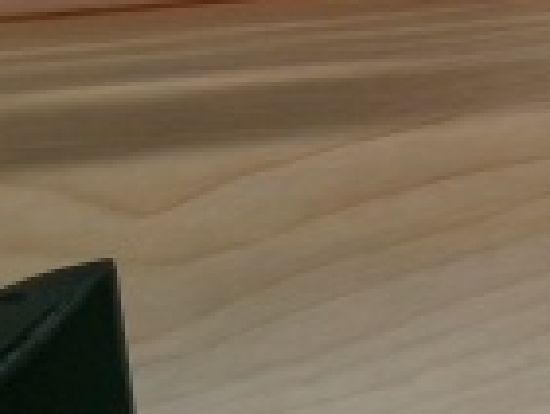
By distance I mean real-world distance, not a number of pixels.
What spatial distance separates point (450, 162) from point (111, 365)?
8.6 centimetres

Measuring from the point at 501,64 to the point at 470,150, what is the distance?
24mm

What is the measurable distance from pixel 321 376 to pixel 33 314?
2.43 inches

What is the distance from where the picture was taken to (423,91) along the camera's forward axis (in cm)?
16.7

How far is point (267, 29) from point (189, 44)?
16mm

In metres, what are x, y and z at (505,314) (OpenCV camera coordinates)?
(0.038, 0.018, 0.136)

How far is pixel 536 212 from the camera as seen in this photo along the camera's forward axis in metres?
0.147

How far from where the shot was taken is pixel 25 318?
0.081 m

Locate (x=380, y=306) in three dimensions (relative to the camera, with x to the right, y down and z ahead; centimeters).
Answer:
(1.8, 1.7, 14.0)

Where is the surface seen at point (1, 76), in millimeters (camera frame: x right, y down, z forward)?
(-51, -25, 180)

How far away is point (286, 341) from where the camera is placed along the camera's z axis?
0.454 feet

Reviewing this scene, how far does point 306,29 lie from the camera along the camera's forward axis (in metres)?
0.180

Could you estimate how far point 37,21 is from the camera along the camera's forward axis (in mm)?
188

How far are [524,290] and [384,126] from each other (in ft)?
0.143

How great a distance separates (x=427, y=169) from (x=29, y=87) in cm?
7.8

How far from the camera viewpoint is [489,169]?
0.506 ft

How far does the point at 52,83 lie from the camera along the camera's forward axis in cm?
17.8

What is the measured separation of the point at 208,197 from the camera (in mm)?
157
